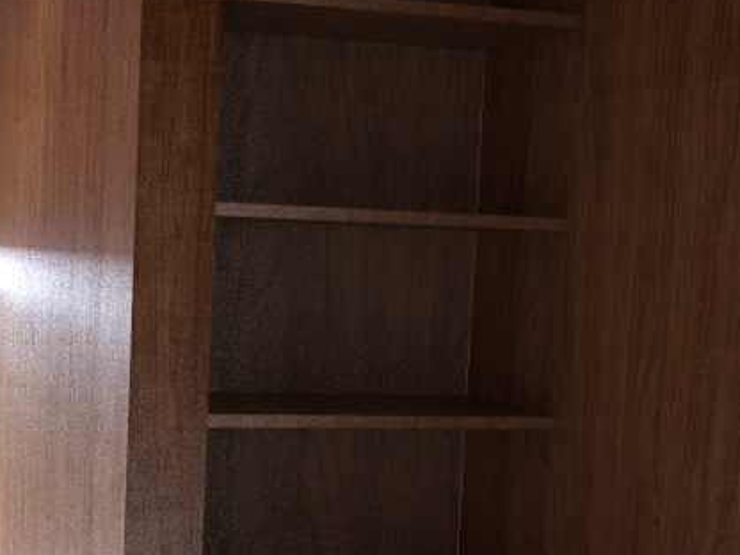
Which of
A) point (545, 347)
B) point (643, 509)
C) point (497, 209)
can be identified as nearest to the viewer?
point (643, 509)

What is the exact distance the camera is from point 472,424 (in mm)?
2991

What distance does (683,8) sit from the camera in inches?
107

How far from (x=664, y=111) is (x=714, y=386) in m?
0.49

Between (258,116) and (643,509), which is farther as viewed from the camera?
(258,116)

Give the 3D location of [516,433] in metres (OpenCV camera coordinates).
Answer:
(0.30, 0.32, 3.21)

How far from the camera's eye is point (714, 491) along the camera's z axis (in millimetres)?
2556

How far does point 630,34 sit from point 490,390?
833 mm

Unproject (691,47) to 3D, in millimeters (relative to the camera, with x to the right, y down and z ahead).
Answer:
(524, -375, 2692)

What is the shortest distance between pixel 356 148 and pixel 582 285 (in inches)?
24.3

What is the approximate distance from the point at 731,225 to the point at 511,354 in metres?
0.79

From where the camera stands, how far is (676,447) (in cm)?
266

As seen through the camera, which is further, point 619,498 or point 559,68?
point 559,68

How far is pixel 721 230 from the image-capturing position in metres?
2.58

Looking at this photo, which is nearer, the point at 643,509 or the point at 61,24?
the point at 643,509

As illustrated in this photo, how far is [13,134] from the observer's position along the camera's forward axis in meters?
4.15

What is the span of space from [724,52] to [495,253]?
0.86 m

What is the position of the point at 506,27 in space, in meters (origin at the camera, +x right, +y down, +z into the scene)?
(0.25, -0.47, 3.06)

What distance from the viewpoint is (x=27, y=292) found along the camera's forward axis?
12.7 ft

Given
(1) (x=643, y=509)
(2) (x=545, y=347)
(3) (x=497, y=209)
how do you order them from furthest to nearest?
(3) (x=497, y=209)
(2) (x=545, y=347)
(1) (x=643, y=509)

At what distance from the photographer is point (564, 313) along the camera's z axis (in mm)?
3049

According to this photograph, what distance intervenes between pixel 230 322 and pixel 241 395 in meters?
0.16

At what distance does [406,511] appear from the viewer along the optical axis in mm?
3405
